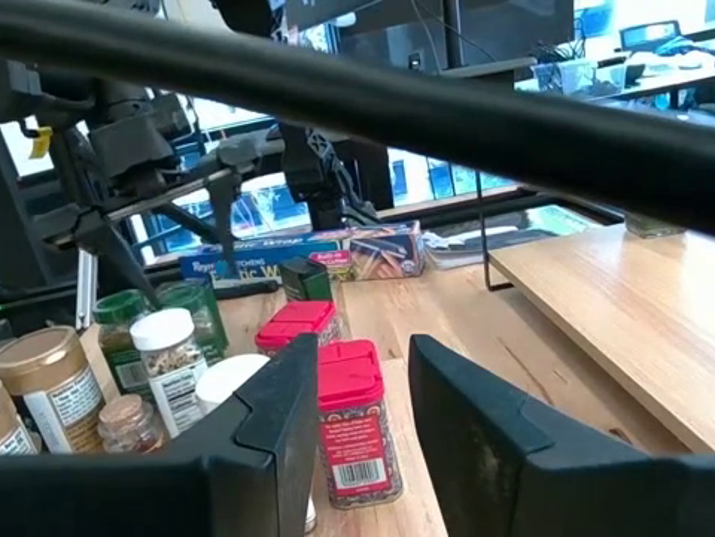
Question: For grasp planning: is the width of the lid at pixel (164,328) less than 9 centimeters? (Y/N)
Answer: Y.

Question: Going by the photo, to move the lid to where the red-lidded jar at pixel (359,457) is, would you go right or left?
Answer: right

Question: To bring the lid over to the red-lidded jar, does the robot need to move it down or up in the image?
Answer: down

